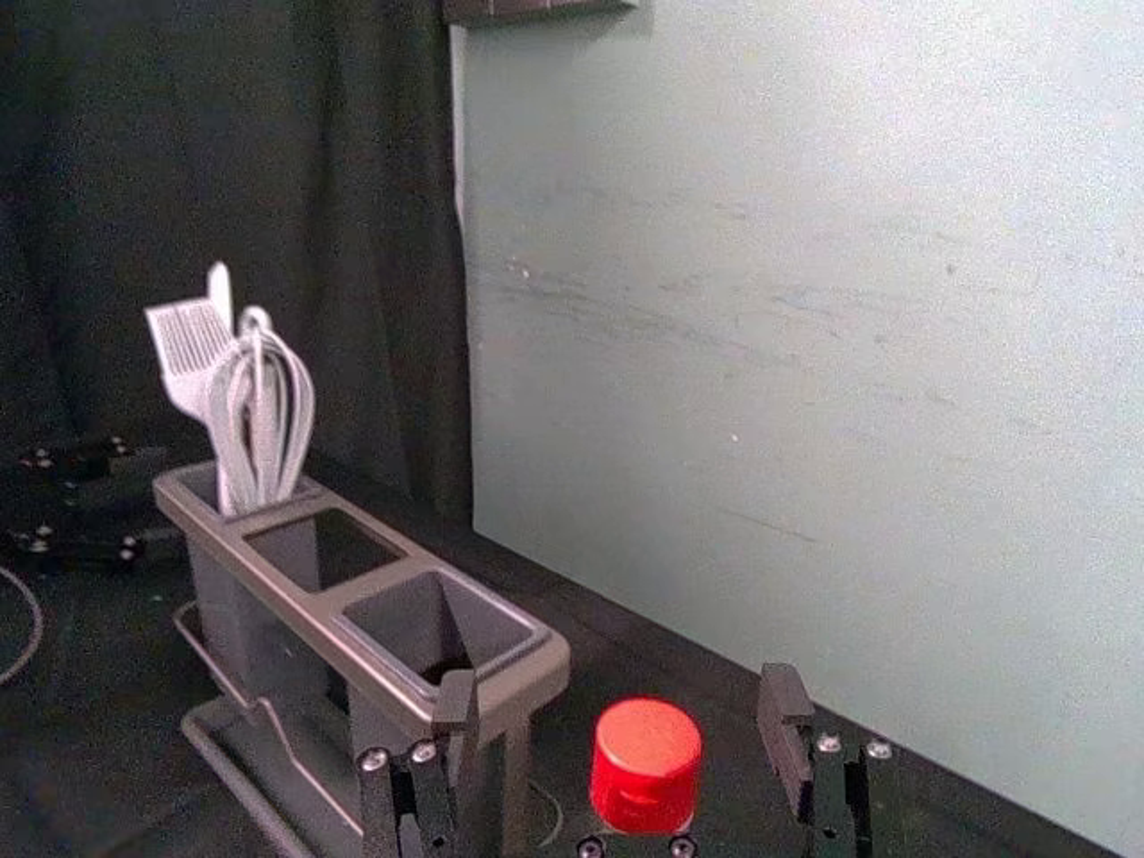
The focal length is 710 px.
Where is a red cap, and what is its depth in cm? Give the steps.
Location: (644, 767)
Edge pixels: (592, 761), (701, 770)
Span in the image = √((701 − 592)² + (770 − 761)²) = 109 px
Actual span ≈ 2.9 cm
Depth = focal length × actual span / span in the image = 710 × 2.9 / 109 = 18.9 cm
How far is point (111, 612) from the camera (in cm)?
50.1
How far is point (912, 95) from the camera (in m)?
0.60
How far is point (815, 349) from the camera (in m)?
0.71
